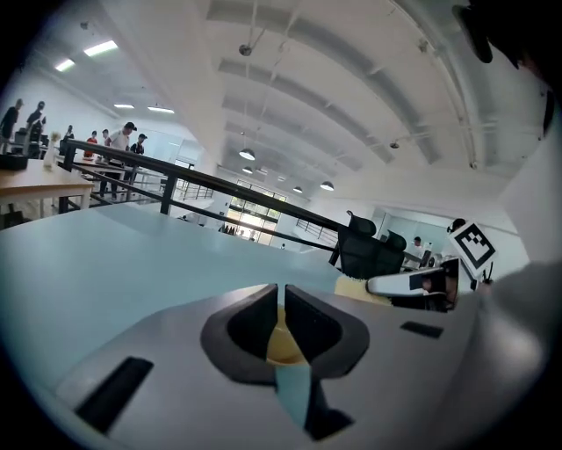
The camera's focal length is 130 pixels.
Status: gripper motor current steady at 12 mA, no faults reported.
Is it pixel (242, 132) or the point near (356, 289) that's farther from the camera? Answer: Pixel (242, 132)
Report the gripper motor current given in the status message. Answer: 12 mA
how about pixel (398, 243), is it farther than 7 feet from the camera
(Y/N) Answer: N
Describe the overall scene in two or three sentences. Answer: A gripper with dark fingers is in the foreground, over a pale blue surface in a large white room with a curved, ribbed ceiling. Black railings and an office-style chair stand behind it, and several people are in the background. Lights hang from the ceiling, and a black-and-white square marker is visible on the right.
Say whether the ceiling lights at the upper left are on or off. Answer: Switched on
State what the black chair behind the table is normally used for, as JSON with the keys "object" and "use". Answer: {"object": "chair", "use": "sitting on"}
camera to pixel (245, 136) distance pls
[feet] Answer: 15 feet
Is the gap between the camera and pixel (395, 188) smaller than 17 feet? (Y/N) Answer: Y
